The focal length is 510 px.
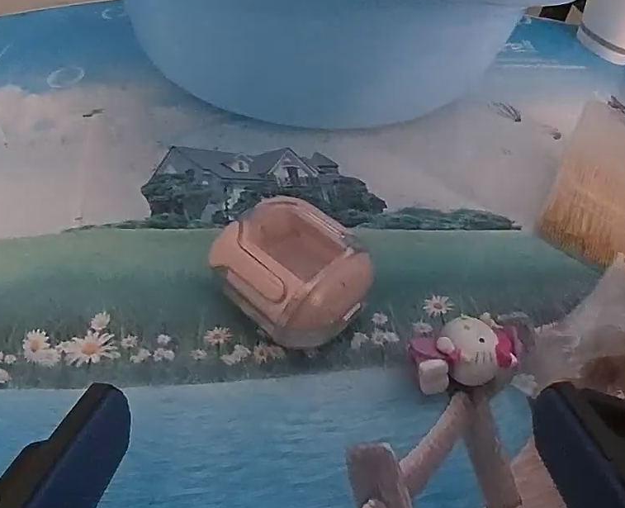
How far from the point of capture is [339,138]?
22.8 cm

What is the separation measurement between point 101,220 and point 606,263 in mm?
209

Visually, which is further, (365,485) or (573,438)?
(365,485)

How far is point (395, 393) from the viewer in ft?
0.503

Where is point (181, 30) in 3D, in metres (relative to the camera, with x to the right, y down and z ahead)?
(-0.053, -0.089, 0.184)

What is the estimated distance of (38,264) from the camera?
0.551 feet

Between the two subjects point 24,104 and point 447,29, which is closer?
point 447,29

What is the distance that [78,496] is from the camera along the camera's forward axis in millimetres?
81

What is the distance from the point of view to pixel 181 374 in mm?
149

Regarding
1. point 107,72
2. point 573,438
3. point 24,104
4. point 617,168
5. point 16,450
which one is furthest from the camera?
point 107,72

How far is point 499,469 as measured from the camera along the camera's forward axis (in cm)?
13.9

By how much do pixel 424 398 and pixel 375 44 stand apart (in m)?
0.121

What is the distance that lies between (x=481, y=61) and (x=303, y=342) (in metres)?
0.152

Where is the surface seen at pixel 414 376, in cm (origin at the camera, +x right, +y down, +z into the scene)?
(3.2, 3.9, 15.7)

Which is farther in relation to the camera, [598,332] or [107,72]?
[107,72]

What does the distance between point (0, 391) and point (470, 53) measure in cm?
21.6

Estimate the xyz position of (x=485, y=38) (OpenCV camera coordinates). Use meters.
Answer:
(0.070, -0.088, 0.186)

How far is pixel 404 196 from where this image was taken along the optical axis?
8.21 inches

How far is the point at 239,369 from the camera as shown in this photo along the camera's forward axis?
0.153 m

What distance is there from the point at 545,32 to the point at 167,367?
378mm

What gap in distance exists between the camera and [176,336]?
157mm

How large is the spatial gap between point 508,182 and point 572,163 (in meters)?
0.032

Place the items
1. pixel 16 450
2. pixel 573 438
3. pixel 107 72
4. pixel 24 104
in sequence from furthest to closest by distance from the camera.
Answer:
1. pixel 107 72
2. pixel 24 104
3. pixel 16 450
4. pixel 573 438
